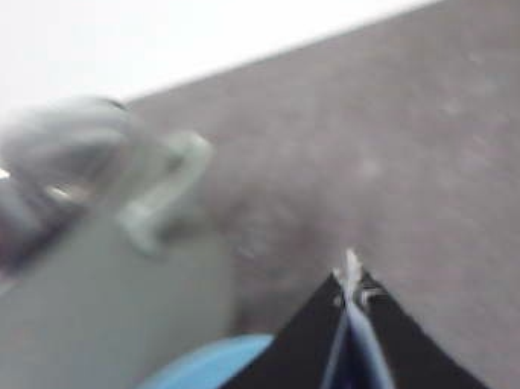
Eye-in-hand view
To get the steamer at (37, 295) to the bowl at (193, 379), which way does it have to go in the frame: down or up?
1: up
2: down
2
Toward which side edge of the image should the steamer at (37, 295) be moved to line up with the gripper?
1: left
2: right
2
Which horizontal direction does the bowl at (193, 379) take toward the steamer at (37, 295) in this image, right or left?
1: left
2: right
1
